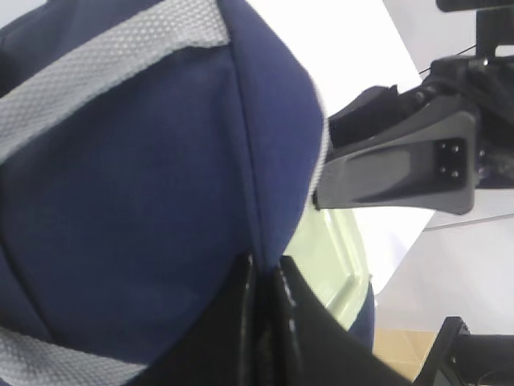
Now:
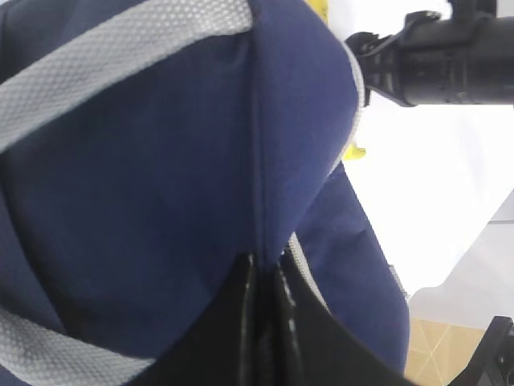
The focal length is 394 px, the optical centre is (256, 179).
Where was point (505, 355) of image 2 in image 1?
[456, 355]
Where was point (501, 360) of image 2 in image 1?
[453, 361]
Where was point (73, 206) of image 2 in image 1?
out of view
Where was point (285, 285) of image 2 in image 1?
on the gripper
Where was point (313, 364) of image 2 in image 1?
on the gripper
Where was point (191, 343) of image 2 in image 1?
on the gripper
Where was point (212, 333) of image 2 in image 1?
on the gripper
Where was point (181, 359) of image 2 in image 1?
on the gripper
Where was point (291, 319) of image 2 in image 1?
on the gripper
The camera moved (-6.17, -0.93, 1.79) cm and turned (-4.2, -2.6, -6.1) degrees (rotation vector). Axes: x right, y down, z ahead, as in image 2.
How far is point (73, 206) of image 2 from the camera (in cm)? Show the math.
In image 1: out of view, so can't triangulate
Estimated depth ≈ 13.2 cm
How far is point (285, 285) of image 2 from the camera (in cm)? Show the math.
In image 1: it moves with the camera, so can't triangulate
Estimated depth ≈ 9.5 cm
